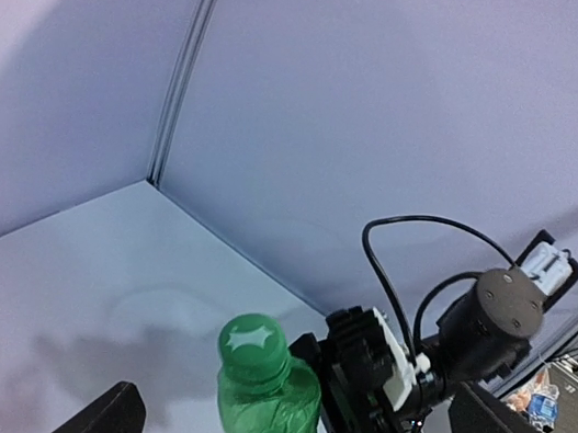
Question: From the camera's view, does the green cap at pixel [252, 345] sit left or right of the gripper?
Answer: Left.

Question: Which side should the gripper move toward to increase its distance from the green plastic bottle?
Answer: Right.

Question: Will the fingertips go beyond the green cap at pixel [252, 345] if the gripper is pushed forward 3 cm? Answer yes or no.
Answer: No.

